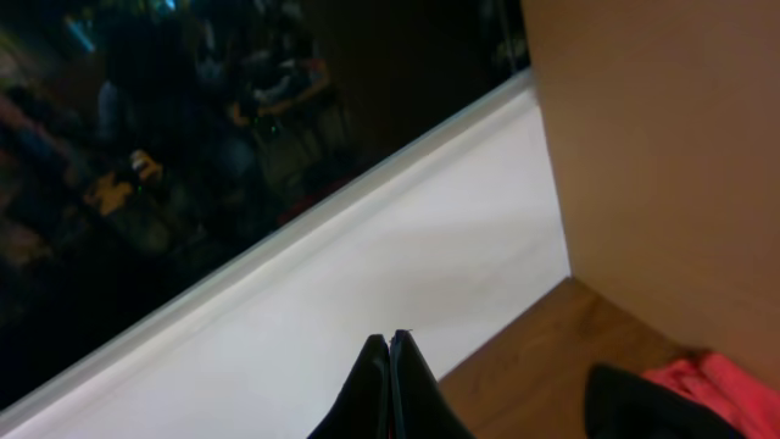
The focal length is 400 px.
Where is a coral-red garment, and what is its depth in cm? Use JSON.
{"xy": [708, 379], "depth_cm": 47.8}
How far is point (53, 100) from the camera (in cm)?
89.5
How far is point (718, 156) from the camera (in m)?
0.347
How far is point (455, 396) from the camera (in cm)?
63.1
